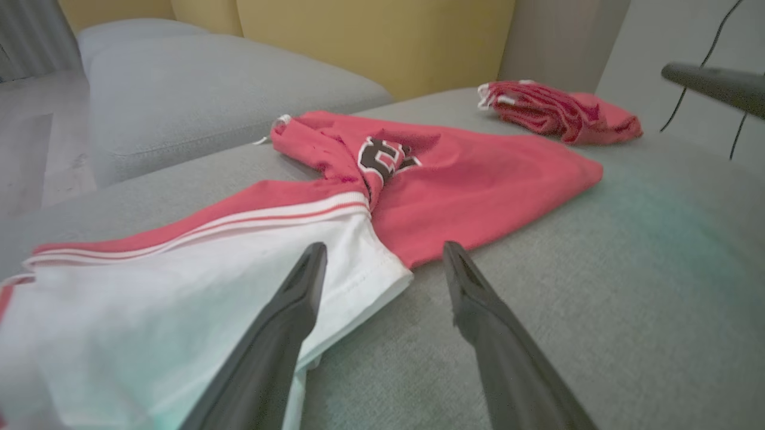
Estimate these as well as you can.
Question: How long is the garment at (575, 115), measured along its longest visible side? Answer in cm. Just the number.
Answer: 19.8

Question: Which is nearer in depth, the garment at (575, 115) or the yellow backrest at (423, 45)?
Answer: garment

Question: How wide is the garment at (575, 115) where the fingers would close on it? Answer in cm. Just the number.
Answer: 4.5

